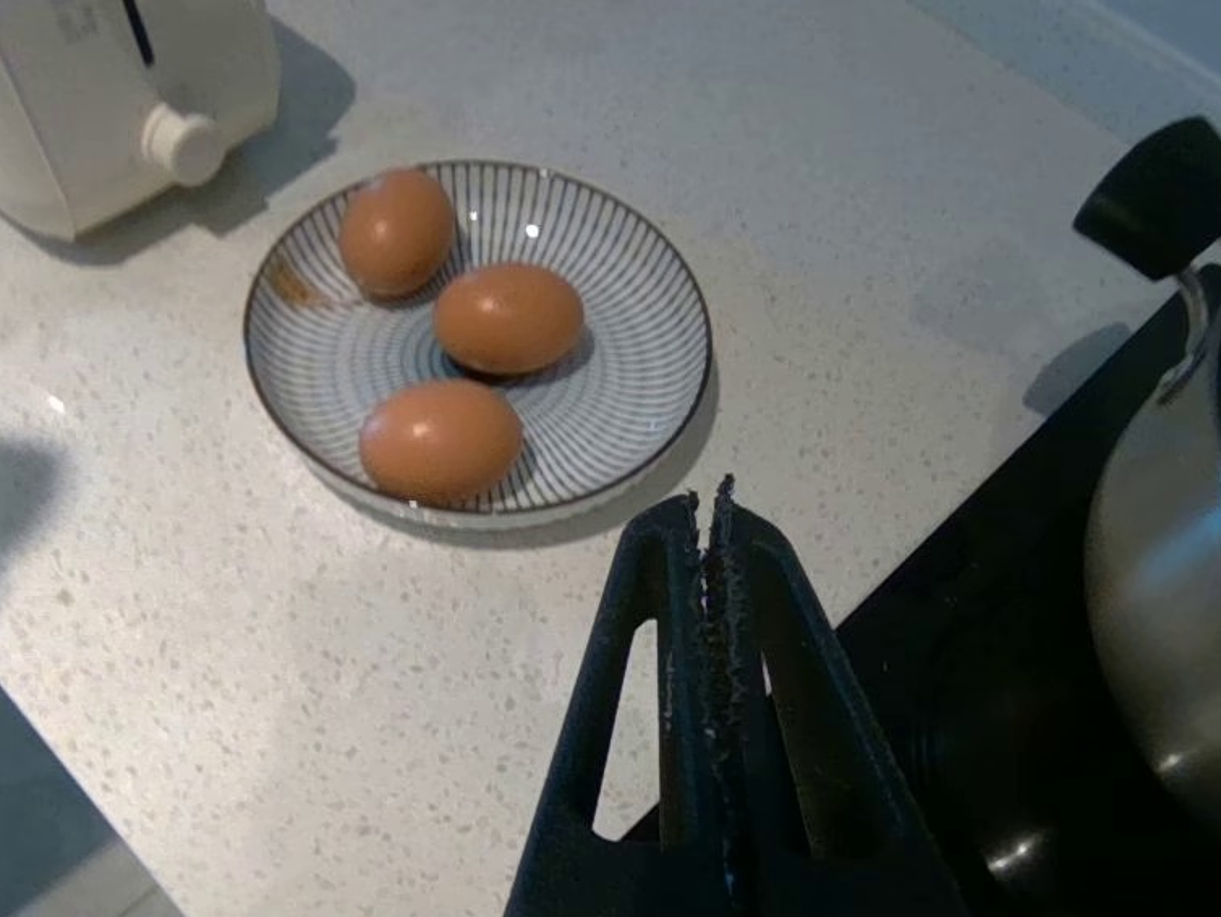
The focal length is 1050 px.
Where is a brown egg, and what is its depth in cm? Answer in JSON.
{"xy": [510, 318], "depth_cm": 39.3}
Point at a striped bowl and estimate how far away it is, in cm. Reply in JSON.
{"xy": [339, 345], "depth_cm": 42.3}
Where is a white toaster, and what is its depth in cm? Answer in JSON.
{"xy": [80, 102], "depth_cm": 38.2}
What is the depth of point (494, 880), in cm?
33.1
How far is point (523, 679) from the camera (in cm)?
36.7
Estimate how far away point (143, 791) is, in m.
0.34
